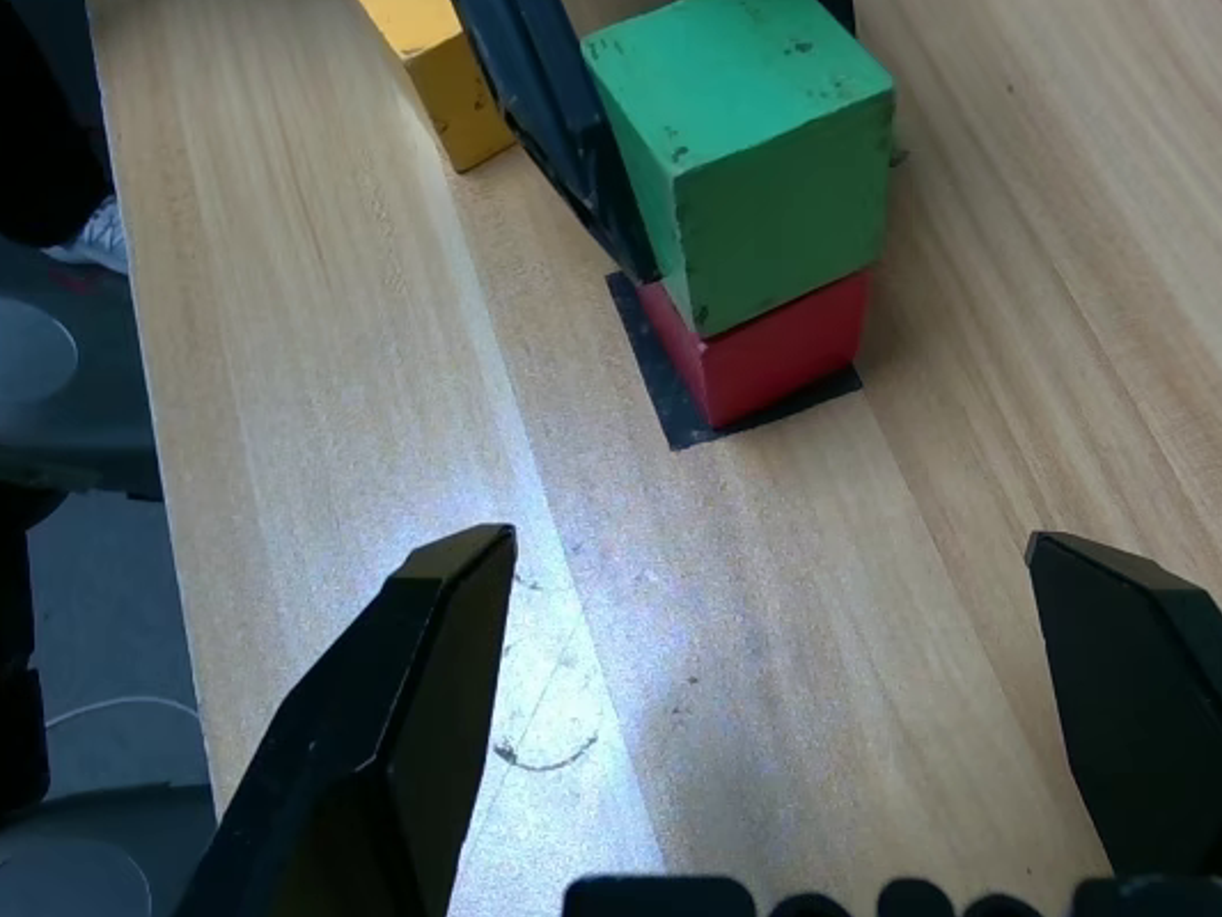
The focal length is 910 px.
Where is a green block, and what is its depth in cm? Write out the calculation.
Position in the image: (746, 104)
Endpoints: (634, 189), (893, 97)
Size in the image = √((893 − 634)² + (189 − 97)²) = 275 px
True size ≈ 4.5 cm
Depth = focal length × true size ÷ size in the image = 910 × 4.5 ÷ 275 = 14.9 cm
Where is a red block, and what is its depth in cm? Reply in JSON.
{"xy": [737, 372], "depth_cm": 19.7}
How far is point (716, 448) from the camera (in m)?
0.217
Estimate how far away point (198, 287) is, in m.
0.245
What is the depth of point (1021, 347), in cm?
21.9
